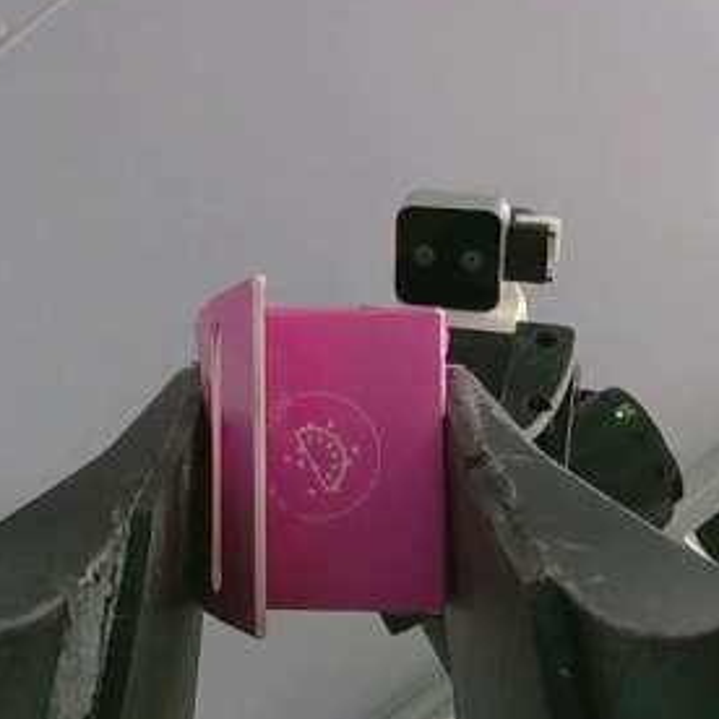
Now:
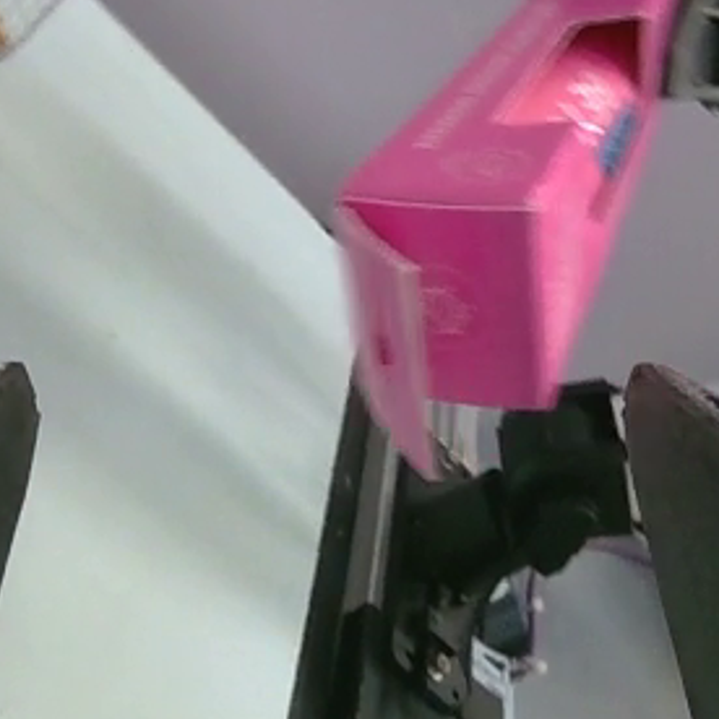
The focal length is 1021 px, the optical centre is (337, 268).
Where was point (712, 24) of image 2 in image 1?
hidden
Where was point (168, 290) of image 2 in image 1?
out of view
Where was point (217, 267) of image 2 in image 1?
out of view
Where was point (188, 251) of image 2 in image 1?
out of view
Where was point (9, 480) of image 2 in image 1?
on the gripper
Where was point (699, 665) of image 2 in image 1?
on the gripper
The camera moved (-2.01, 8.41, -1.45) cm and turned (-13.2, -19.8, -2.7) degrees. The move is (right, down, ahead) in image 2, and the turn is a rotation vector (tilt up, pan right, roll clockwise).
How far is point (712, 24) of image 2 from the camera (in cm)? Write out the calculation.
Same point in image 1: hidden, so can't triangulate
Depth: about 29.8 cm
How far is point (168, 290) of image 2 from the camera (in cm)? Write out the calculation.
Same point in image 1: out of view, so can't triangulate
Depth: about 58.9 cm
